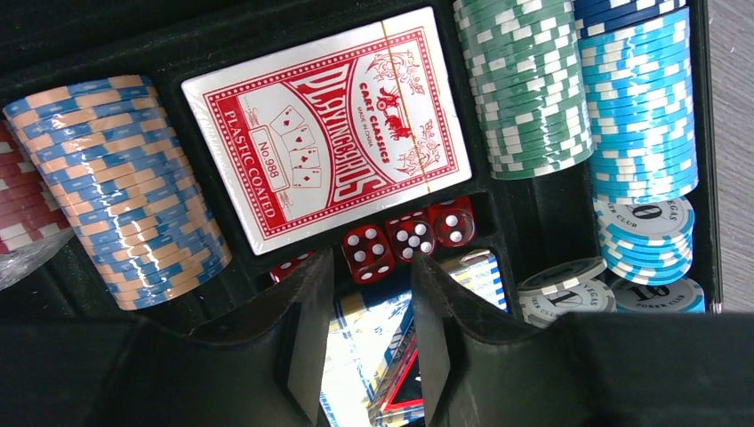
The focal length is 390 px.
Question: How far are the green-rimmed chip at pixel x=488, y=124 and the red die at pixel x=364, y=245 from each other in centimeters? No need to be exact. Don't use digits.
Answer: seven centimetres

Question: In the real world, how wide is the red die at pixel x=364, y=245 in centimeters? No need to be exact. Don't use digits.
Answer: two centimetres

